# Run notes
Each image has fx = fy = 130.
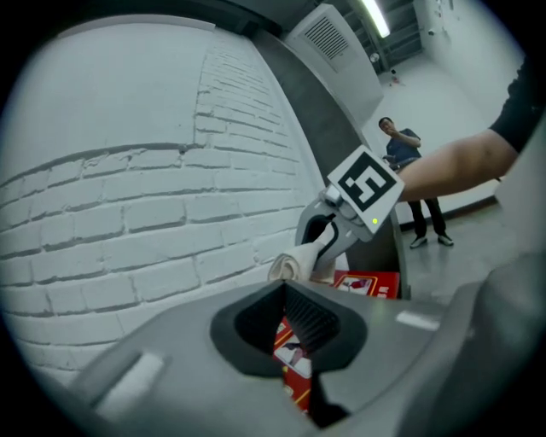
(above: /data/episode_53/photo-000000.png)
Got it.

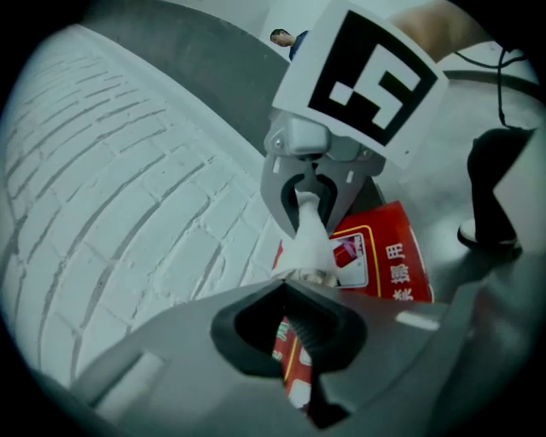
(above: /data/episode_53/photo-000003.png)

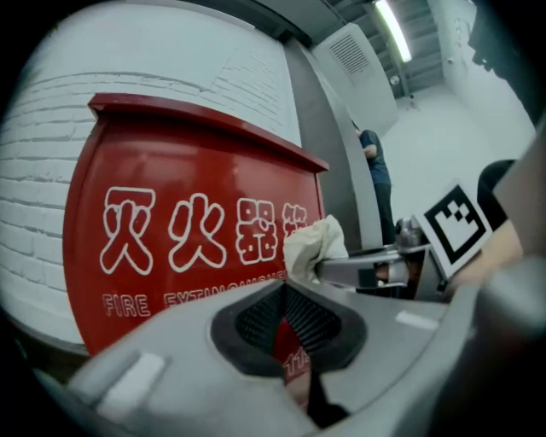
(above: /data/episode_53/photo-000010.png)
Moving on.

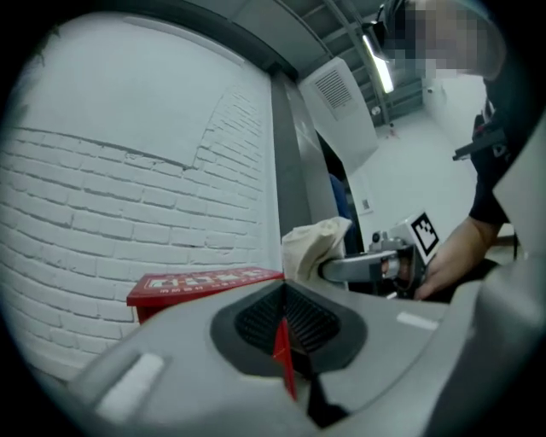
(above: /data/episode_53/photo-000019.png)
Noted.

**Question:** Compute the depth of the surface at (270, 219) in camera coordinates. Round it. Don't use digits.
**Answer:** sixty-eight centimetres

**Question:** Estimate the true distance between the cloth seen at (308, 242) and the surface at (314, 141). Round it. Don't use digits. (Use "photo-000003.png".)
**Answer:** nine centimetres

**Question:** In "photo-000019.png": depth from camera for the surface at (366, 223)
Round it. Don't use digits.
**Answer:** two hundred forty-eight centimetres

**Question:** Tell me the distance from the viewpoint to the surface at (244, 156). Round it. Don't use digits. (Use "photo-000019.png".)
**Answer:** sixty-nine centimetres

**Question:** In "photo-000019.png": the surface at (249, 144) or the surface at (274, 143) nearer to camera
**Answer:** the surface at (249, 144)

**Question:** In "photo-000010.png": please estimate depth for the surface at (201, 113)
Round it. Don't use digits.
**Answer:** ten centimetres

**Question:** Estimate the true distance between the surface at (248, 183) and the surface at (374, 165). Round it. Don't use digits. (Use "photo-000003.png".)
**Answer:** twenty-seven centimetres

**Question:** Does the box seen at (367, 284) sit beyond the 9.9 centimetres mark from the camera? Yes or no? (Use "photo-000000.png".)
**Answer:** yes

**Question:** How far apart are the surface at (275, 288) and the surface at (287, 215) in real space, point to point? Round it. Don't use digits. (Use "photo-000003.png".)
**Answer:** eight centimetres

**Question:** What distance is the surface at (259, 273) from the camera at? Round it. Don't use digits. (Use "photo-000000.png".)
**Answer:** twenty-nine centimetres

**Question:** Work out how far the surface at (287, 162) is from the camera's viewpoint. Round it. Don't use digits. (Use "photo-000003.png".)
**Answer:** twelve centimetres

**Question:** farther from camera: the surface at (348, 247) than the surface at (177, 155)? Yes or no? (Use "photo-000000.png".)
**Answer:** no

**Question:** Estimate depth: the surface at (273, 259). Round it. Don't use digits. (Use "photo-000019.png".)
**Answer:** sixty-two centimetres

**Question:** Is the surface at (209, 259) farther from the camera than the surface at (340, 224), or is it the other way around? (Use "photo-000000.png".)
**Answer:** the surface at (209, 259)

